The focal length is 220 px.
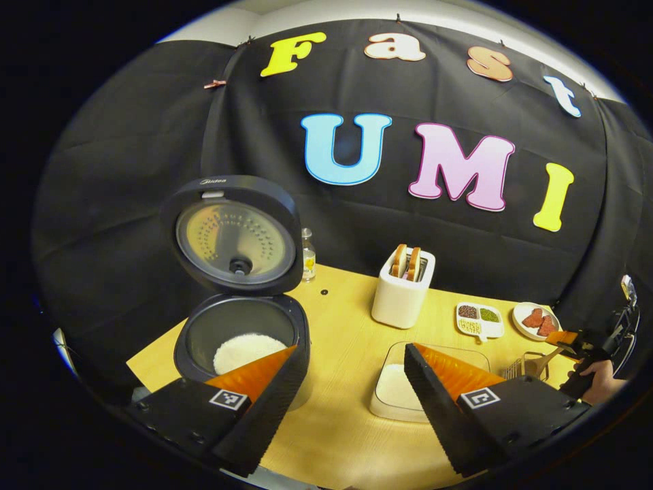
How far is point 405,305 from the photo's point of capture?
1.566 feet

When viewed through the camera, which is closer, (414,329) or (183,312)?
(414,329)

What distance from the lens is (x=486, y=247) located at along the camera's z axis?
62.3 cm

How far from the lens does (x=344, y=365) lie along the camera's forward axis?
41.4 centimetres

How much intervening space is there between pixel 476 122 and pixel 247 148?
89.4cm

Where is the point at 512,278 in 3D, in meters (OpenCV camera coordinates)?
(0.718, 0.148, 0.607)

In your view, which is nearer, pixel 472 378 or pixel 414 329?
pixel 472 378

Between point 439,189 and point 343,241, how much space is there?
1.348ft

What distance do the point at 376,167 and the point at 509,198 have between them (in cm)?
49.3

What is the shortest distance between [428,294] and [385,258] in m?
0.218

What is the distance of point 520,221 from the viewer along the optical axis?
1.766ft

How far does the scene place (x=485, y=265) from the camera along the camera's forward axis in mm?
643

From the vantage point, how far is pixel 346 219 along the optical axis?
78.5 centimetres

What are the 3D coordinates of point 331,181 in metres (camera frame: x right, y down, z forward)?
(0.014, -0.261, 0.756)

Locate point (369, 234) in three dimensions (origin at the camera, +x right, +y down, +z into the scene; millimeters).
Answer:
(155, -44, 772)

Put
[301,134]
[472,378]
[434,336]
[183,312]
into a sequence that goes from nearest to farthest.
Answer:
[472,378] < [434,336] < [301,134] < [183,312]

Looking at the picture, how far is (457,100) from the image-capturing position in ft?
1.560

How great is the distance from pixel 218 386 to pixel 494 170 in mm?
841

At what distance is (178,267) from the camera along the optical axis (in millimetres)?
821

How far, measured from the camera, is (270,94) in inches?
27.83

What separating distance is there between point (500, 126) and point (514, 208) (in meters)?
0.338

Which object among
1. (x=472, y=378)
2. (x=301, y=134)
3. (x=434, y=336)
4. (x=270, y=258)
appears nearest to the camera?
(x=472, y=378)

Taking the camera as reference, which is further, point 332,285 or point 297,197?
point 297,197
